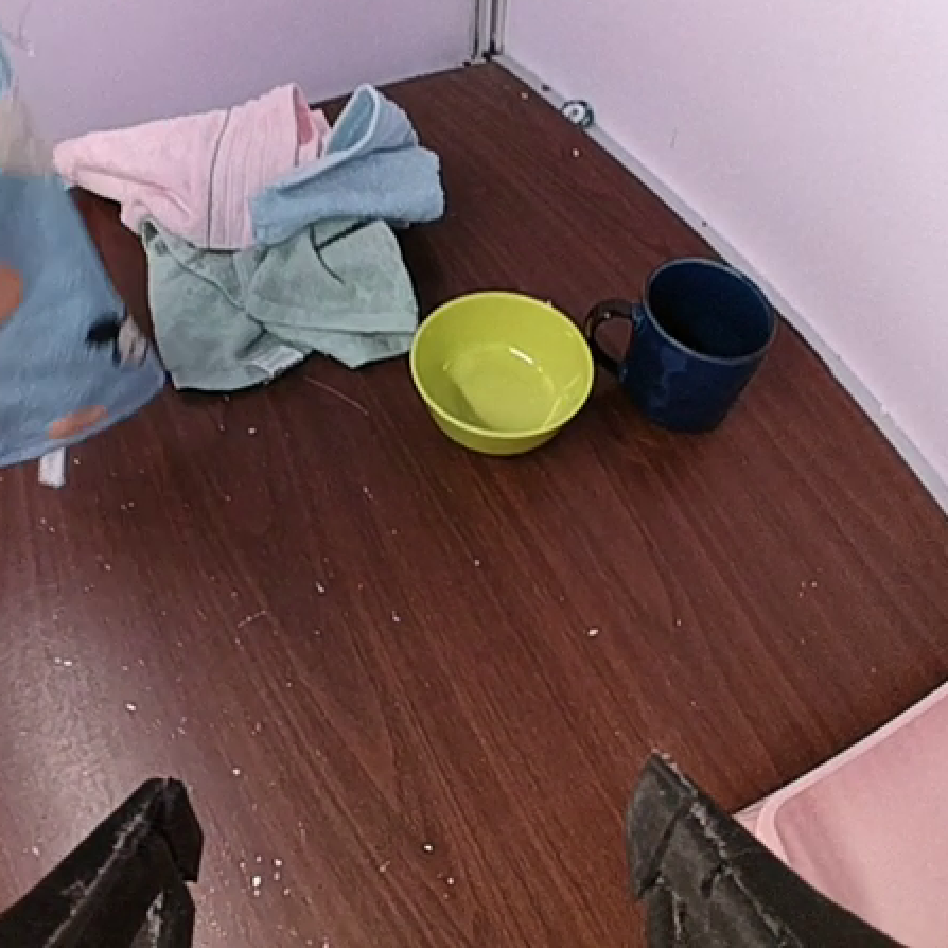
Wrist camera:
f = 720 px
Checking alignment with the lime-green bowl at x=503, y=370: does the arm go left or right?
Right

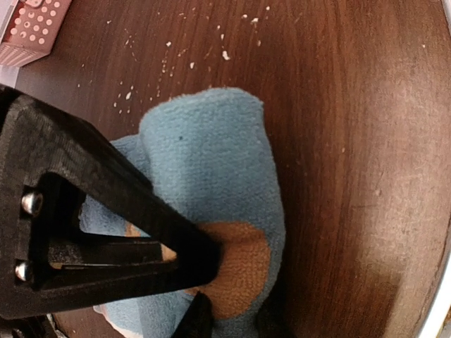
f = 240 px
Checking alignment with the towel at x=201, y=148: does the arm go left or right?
Left

